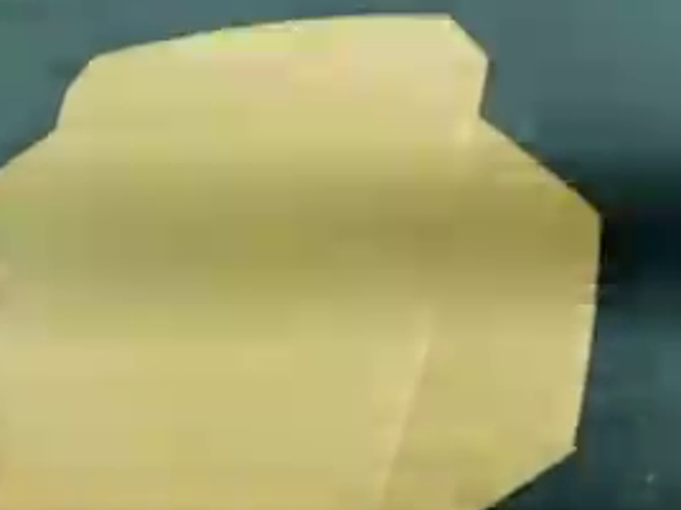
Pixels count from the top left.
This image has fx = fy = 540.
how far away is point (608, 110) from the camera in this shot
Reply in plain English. The depth is 14.9 centimeters.
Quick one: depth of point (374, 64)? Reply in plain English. It's about 17.7 centimeters away.
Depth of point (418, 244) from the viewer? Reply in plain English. Its depth is about 13.4 centimeters.
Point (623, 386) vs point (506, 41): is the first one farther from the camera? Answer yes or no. no
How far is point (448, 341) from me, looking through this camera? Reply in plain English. Roughly 11.8 centimeters.
